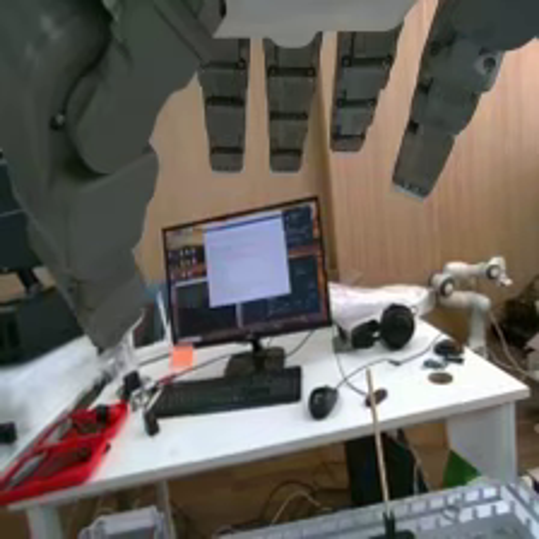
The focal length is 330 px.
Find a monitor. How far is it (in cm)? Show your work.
Pixel: (251, 275)
Endpoints: (170, 293), (326, 277)
Size in pixels = sqrt((326 - 170)^2 + (293 - 277)^2) = 157 px
Real size: about 52.9 cm
Distance from the camera = focal length * real size / size in pixels = 330 * 52.9 / 157 = 111.2 cm
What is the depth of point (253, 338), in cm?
109.6
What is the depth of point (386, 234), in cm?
253.0
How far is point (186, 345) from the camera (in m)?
1.123
